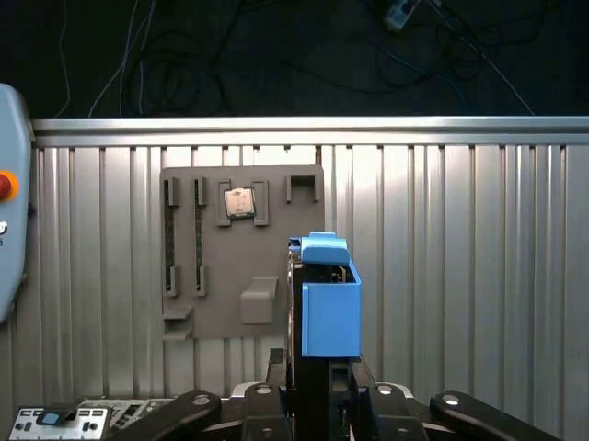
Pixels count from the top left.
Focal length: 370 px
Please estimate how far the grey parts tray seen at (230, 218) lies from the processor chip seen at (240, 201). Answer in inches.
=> 1.0 inches
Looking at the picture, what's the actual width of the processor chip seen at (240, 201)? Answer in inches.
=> 1.3 inches
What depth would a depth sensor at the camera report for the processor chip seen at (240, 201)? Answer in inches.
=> 17.6 inches
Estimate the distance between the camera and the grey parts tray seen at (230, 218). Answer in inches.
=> 17.7 inches
